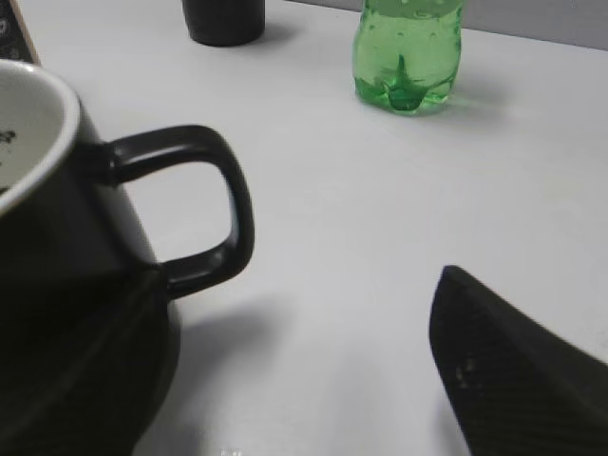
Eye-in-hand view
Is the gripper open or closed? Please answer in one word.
Open

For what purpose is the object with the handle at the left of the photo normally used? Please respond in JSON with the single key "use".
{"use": "holding and drinking beverages"}

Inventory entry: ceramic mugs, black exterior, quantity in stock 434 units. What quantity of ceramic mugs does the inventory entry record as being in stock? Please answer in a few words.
434 units

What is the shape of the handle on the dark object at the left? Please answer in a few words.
A rounded, D-shaped loop

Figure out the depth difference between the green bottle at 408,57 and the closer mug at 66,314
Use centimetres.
15.3 cm

